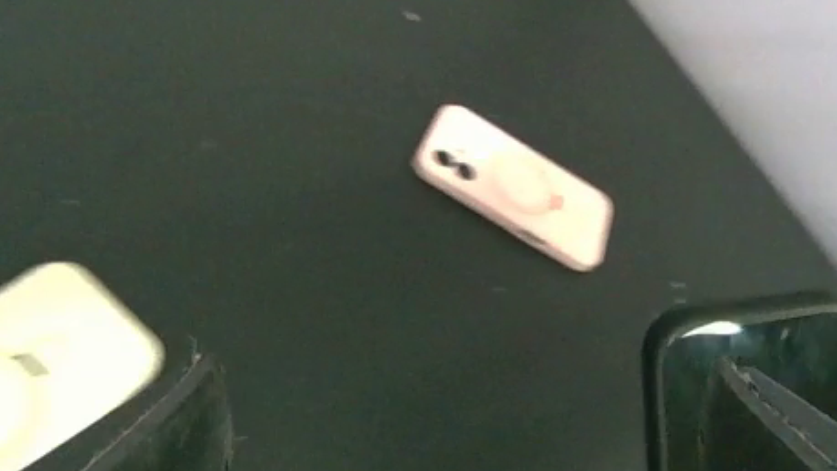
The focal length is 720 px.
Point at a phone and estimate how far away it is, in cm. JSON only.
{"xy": [465, 156], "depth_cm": 51.4}
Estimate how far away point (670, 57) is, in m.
0.752
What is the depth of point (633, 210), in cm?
58.3
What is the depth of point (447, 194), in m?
0.500
